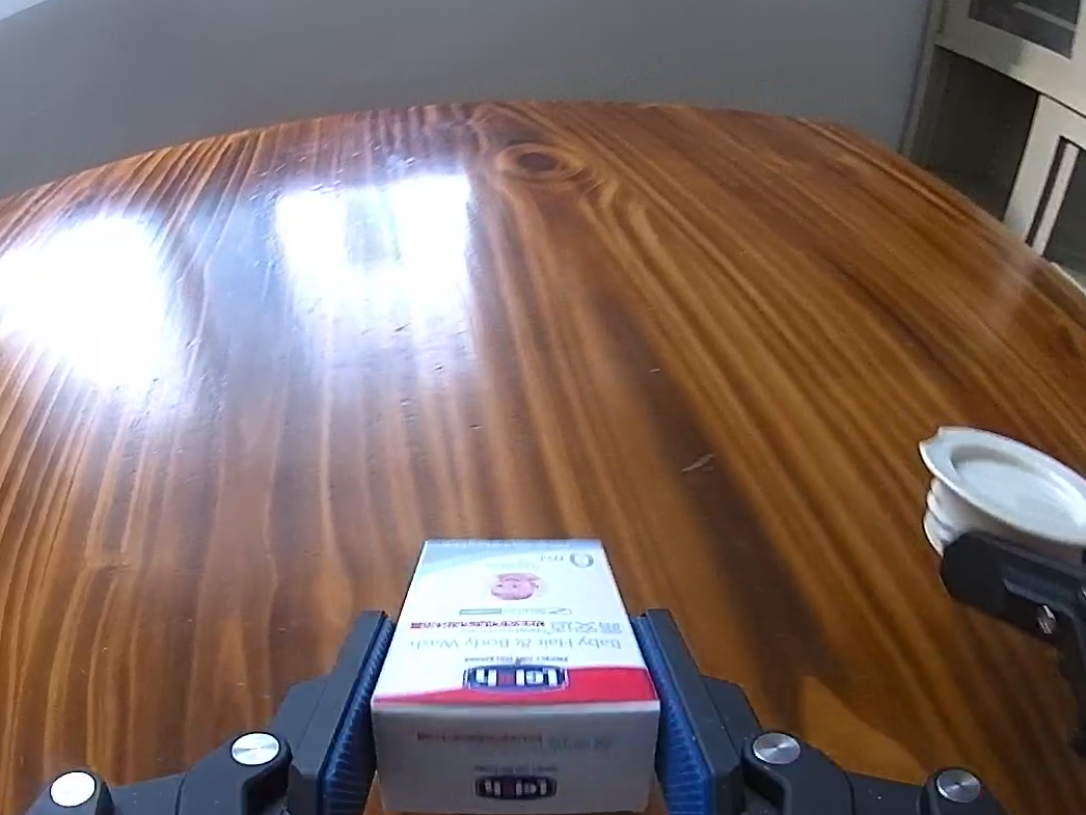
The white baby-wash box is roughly 0.045 meters across.
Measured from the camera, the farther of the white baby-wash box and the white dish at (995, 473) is the white dish.
